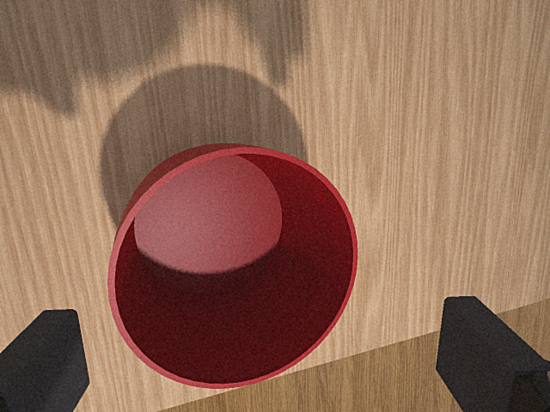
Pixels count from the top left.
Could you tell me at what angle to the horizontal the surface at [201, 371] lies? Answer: ~90 degrees
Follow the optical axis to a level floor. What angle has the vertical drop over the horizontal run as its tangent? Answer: ~67 degrees
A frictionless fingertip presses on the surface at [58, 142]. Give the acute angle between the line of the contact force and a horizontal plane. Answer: ~90 degrees
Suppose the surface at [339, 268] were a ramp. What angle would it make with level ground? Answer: ~89 degrees
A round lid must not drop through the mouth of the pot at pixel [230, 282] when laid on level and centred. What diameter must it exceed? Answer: ~13.0 cm
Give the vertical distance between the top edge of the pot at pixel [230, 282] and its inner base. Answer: ~10.1 cm
